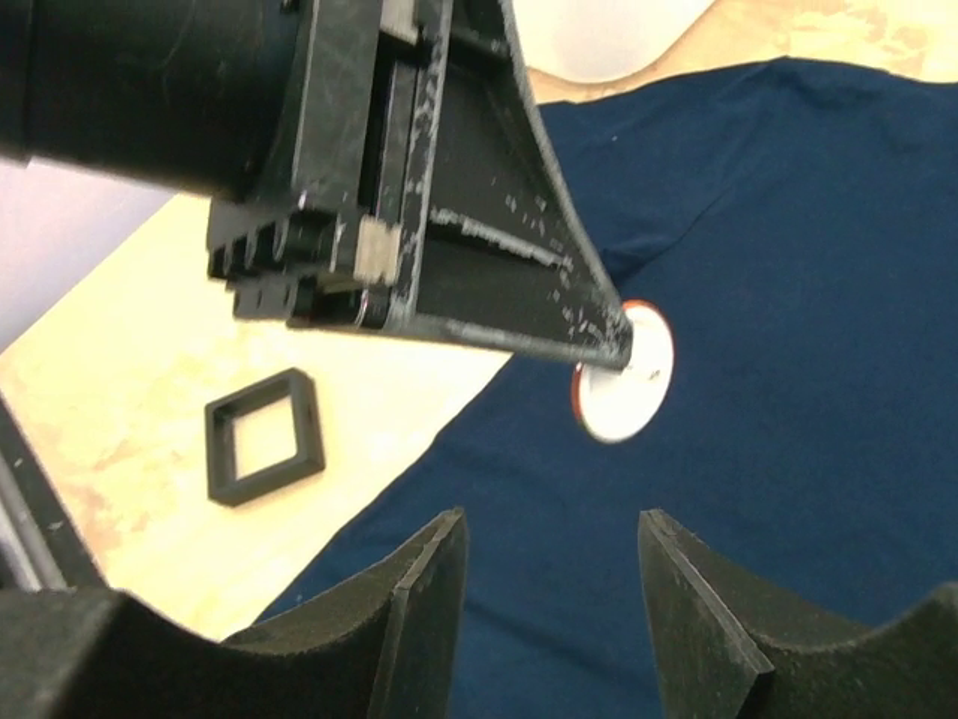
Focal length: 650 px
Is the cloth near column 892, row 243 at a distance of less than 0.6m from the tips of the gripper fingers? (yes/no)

yes

